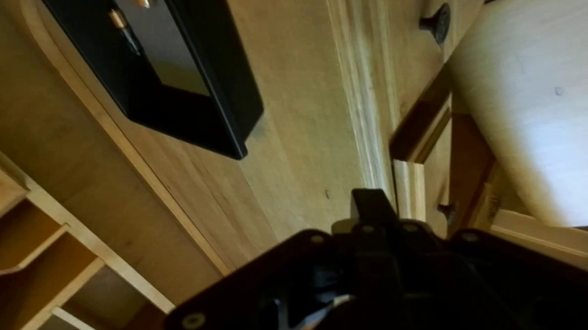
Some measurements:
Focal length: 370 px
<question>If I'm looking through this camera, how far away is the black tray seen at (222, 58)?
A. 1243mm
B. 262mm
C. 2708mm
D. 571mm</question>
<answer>B. 262mm</answer>
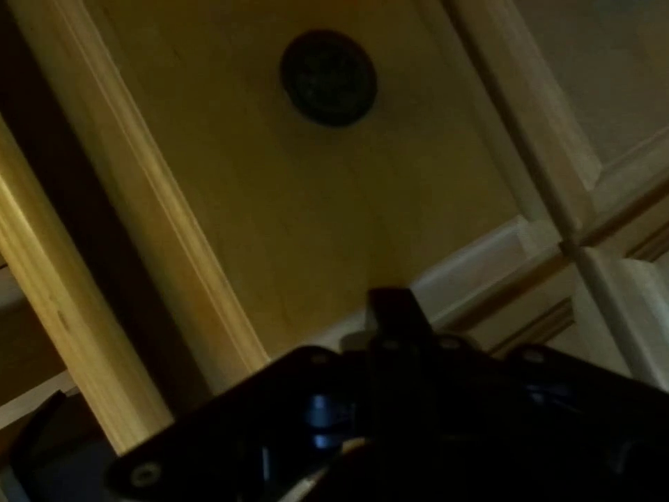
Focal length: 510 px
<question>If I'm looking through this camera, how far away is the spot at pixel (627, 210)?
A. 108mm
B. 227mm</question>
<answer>B. 227mm</answer>
